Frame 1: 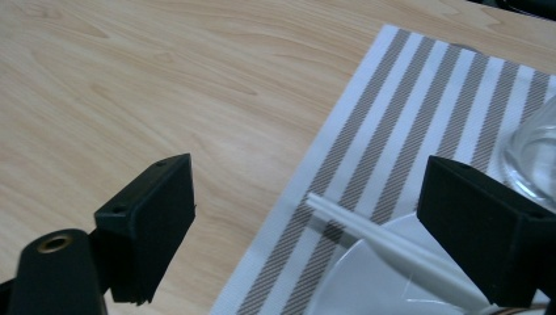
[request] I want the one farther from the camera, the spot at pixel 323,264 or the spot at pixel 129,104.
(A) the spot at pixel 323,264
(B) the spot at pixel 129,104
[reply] (B)
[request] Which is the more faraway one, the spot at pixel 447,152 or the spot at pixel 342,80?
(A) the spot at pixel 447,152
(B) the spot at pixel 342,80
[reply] (B)
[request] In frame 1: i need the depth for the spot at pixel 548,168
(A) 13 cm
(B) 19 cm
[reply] (B)
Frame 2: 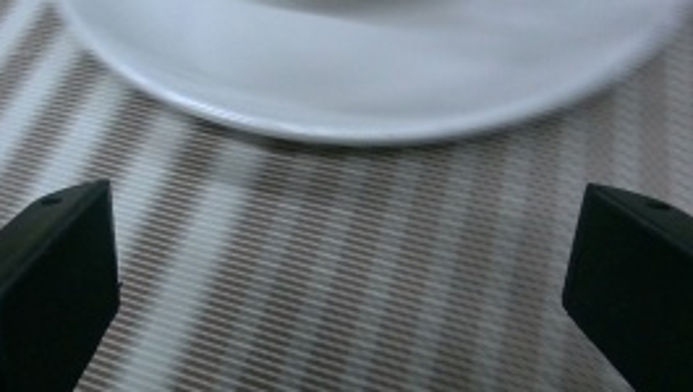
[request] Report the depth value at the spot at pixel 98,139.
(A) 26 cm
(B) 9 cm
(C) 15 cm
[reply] (C)
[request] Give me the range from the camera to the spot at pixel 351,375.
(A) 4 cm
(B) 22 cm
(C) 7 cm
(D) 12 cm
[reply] (D)
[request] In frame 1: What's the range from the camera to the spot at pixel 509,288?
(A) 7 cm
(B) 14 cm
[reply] (A)
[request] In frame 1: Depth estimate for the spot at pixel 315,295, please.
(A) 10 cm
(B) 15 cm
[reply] (B)
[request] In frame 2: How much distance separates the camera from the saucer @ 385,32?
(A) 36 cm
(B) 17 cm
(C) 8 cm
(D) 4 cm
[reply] (B)
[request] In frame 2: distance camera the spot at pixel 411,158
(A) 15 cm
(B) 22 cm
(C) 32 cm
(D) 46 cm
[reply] (A)
